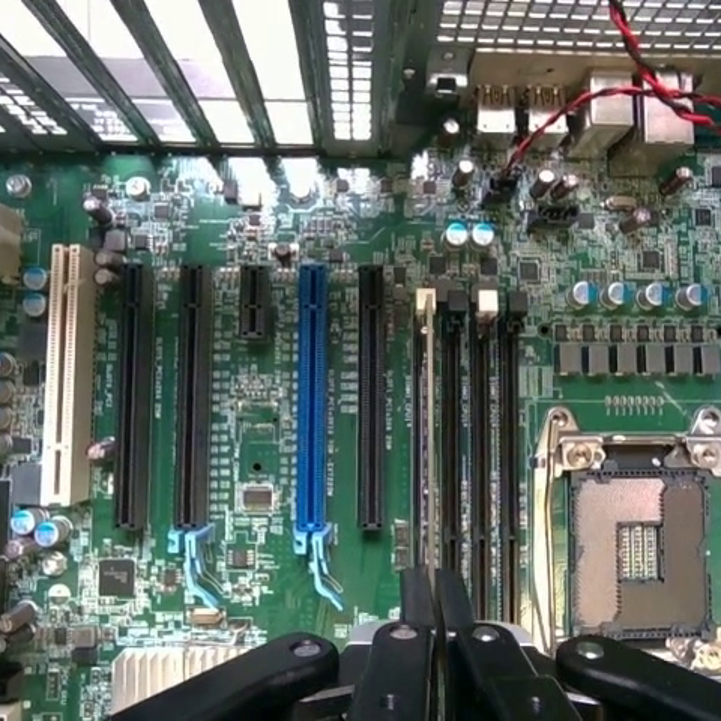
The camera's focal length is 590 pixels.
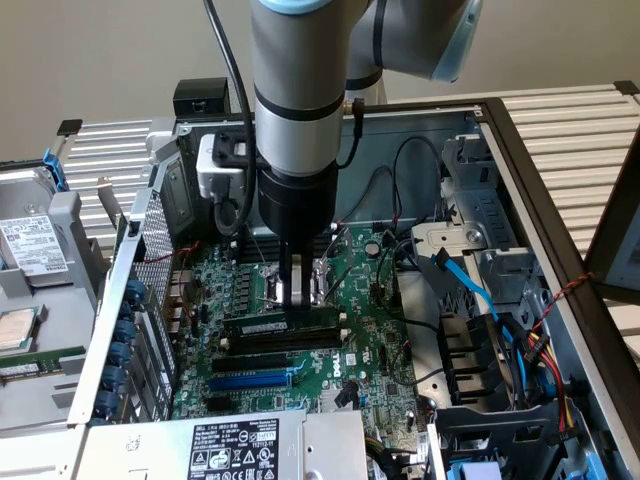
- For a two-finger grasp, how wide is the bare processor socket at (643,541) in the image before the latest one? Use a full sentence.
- The true width of the bare processor socket at (643,541) in the image before the latest one is 48 mm.
